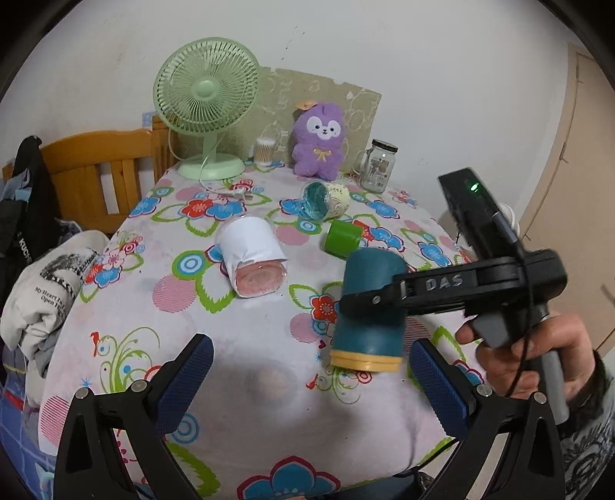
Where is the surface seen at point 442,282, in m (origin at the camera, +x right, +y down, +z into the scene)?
(0.079, 0.008, 0.124)

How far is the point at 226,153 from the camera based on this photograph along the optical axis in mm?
607

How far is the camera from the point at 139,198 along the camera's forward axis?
0.593 metres

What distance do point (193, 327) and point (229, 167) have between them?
0.430 m

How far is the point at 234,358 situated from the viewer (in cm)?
20.5

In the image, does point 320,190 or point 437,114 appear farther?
point 437,114

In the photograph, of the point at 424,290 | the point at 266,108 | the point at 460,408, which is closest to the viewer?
the point at 460,408

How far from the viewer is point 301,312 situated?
0.868 ft

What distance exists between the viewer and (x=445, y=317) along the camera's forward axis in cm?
30.2

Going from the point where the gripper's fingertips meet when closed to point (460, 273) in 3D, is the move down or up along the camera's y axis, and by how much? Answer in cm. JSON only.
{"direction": "up", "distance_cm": 3.2}

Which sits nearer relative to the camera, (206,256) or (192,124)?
(206,256)

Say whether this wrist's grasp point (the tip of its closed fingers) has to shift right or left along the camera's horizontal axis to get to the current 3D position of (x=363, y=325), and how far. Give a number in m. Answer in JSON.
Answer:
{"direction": "right", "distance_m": 0.045}

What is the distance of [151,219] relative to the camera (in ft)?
1.102

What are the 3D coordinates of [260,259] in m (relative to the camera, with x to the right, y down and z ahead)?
(-0.048, -0.008, 0.230)

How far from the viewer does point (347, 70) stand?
48.8 centimetres

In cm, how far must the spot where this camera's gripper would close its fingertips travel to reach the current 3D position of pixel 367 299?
6.3

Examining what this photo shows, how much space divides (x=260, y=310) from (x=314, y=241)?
161mm

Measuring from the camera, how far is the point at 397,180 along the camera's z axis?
0.761 metres

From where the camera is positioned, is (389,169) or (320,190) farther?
(389,169)

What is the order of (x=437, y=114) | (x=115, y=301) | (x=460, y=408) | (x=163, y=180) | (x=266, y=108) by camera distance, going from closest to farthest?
(x=460, y=408), (x=115, y=301), (x=163, y=180), (x=266, y=108), (x=437, y=114)

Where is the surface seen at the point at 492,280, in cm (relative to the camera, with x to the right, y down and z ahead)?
(10.6, 0.7, 10.7)

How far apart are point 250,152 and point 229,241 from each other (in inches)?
18.76

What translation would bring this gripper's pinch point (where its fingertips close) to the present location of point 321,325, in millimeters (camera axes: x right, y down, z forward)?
(14, 28, 126)

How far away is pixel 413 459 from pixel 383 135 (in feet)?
2.588

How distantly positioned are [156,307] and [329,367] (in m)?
0.198

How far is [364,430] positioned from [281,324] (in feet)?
0.456

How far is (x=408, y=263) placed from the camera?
38.5 centimetres
